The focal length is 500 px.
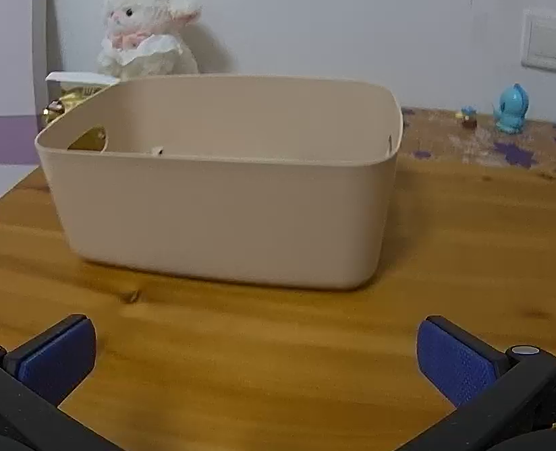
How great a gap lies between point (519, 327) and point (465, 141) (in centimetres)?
35.3

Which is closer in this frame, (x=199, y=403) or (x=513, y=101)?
(x=199, y=403)

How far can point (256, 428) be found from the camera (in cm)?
28.7

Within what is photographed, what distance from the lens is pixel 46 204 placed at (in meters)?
0.522

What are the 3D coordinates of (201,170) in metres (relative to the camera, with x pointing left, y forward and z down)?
(0.051, 0.331, -0.037)

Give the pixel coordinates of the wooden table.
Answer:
(502, 270)

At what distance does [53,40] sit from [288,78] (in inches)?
21.47

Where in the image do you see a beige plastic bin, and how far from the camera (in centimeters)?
(225, 216), 35.1 centimeters

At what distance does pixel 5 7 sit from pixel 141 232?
61.8 cm

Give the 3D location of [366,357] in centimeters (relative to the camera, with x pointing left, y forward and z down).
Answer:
(-6.1, 33.4, 9.1)

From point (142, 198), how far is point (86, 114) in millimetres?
161

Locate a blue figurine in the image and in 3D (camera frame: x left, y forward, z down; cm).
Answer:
(513,107), at (-33.4, 64.6, -16.4)

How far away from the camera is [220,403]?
0.996ft

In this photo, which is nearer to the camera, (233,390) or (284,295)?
(233,390)

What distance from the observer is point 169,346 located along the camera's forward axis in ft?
1.139

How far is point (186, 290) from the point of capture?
1.311 feet

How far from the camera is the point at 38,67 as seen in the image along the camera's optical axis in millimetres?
753

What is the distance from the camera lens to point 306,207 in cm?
33.8

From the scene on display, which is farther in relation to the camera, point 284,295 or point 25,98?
point 25,98

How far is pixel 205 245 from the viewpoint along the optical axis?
371 mm
